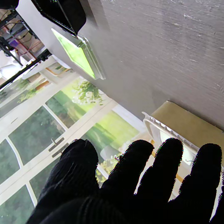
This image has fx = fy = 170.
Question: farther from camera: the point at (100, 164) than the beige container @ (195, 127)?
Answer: Yes.

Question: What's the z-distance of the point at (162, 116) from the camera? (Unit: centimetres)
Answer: 29.5 centimetres.

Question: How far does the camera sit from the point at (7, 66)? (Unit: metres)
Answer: 2.377 metres.

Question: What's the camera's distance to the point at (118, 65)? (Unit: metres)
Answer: 0.387 metres.

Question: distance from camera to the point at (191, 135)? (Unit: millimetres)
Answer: 258 millimetres.

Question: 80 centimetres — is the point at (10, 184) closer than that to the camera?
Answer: Yes.

